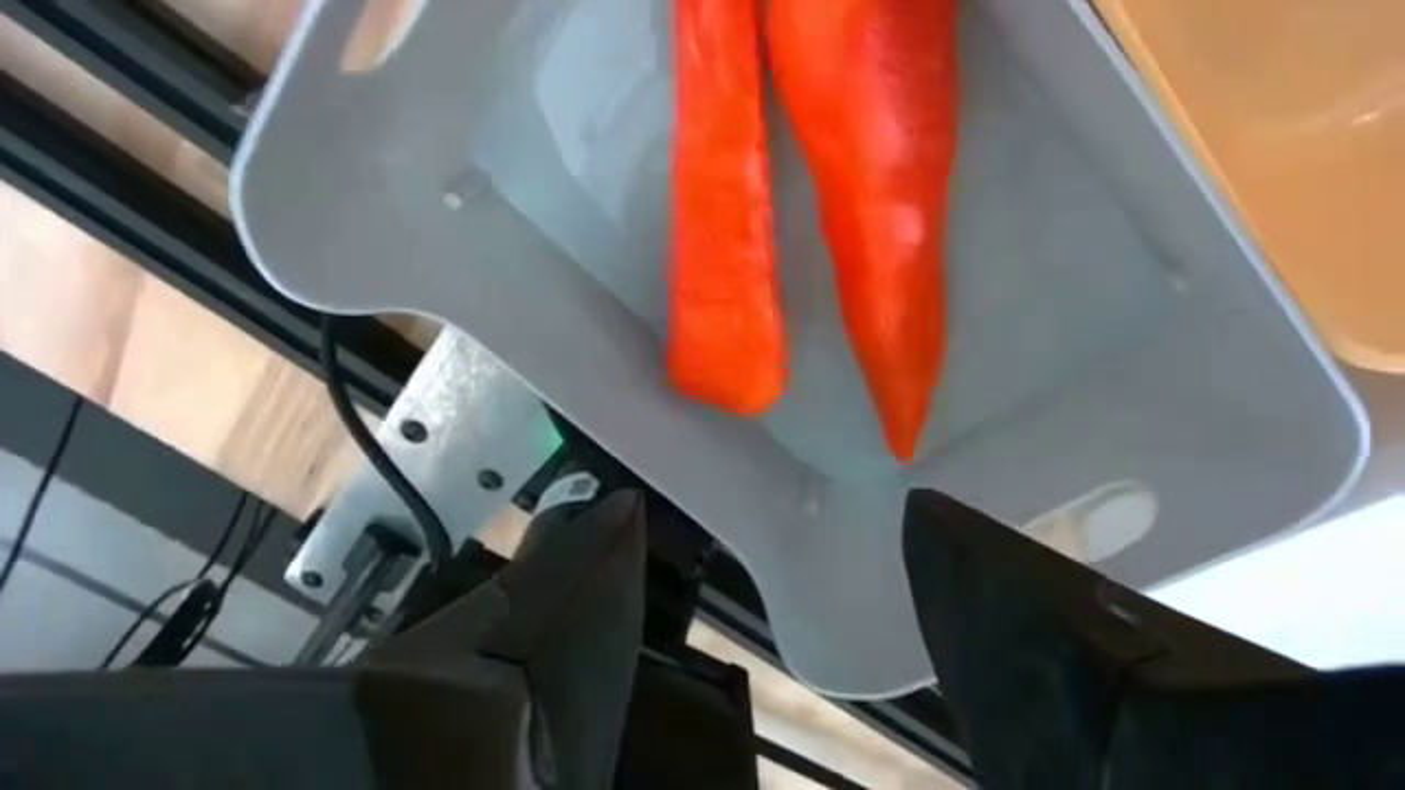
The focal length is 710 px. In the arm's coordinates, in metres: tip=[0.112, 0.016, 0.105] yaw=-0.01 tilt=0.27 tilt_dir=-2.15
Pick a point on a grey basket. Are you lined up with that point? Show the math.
Grey basket: at (1054, 396)
Where the gripper would land: (803, 254)
Offset right in the image ~ 0.079 m
Offset up in the image ~ -0.040 m
Image right, in the arm's axes = (cos(yaw), sin(yaw)) = (cos(-0.01), sin(-0.01)) = (1.000, -0.010)
Image up, in the arm's axes = (-sin(yaw), cos(yaw)) = (0.010, 1.000)
Move = offset right * image right + offset up * image up = 0.079 * (1.000, -0.010) + (-0.040) * (0.010, 1.000) = (0.079, -0.041) m
Goal = tip + move = (0.112, 0.016) + (0.079, -0.041) = (0.191, -0.025) m
Length of the move = sqrt(0.079**2 + (-0.041)**2) = 0.089 m
Lined up (within 0.02 m)? 0.089 >= 0.02, so no
